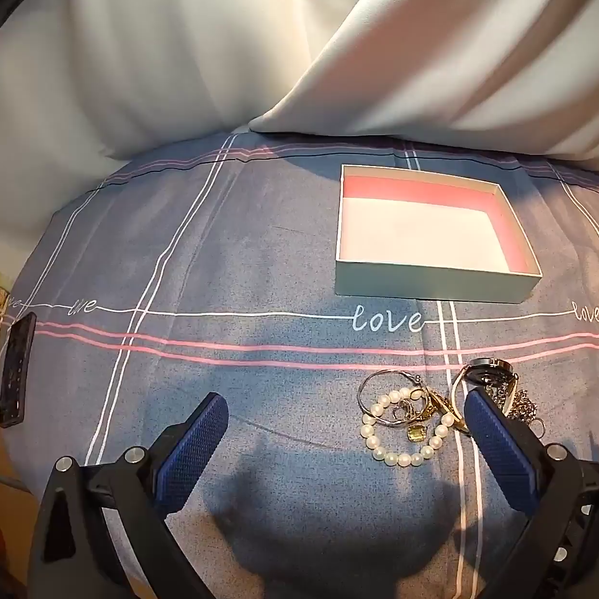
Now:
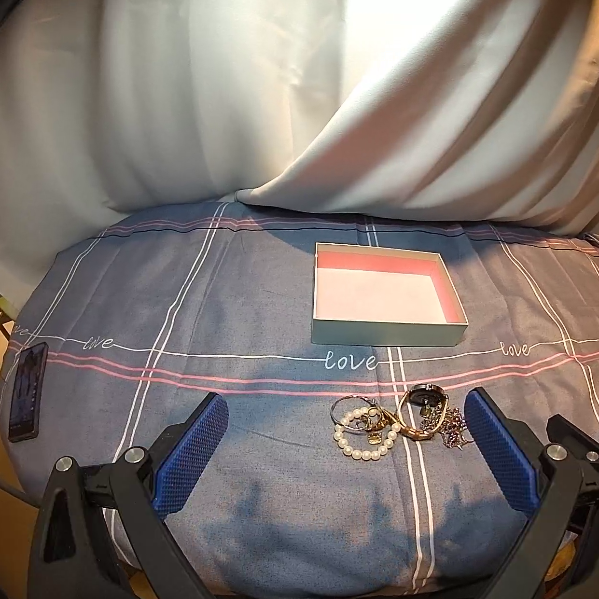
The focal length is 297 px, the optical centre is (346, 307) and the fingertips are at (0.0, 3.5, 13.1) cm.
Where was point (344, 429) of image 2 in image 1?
[376, 421]
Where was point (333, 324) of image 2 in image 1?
[364, 268]
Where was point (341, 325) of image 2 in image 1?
[375, 269]
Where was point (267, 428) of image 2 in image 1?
[267, 418]
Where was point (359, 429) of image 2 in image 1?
[396, 421]
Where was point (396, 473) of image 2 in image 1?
[442, 485]
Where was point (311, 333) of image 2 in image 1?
[334, 281]
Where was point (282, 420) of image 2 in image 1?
[289, 406]
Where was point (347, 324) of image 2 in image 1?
[383, 268]
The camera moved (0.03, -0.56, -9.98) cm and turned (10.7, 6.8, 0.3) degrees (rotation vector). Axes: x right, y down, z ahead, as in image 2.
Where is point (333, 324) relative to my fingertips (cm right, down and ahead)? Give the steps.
In image 1: (364, 268)
Lens distortion: small
Without the rotation = (364, 268) rotated by (-10.7, -6.8, -0.3) degrees = (329, 324)
Parallax in x = 329 − 333 = -4 px, too small to triangulate
Depth ≈ 34.2 cm
Right of the camera = (x − centre x) × depth / focal length = (333 − 346) × 34.2 / 297 = -1.5 cm
Down from the camera = (y − centre y) × depth / focal length = (324 − 307) × 34.2 / 297 = 2.0 cm
Offset = (right, down, depth) − fingertips = (-1.5, 2.0, 34.2) − (0.0, 3.5, 13.1) = (-1.5, -1.5, 21.1) cm
Between the fingers? no
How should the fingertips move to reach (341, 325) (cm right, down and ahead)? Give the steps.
In image 1: (375, 269)
Lens distortion: small
Without the rotation = (375, 269) rotated by (-10.7, -6.8, -0.3) degrees = (339, 325)
Parallax in x = 339 − 341 = -2 px, too small to triangulate
Depth ≈ 34.2 cm
Right of the camera = (x − centre x) × depth / focal length = (341 − 346) × 34.2 / 297 = -0.6 cm
Down from the camera = (y − centre y) × depth / focal length = (325 − 307) × 34.2 / 297 = 2.1 cm
Offset = (right, down, depth) − fingertips = (-0.6, 2.1, 34.2) − (0.0, 3.5, 13.1) = (-0.6, -1.4, 21.1) cm
Between the fingers? no
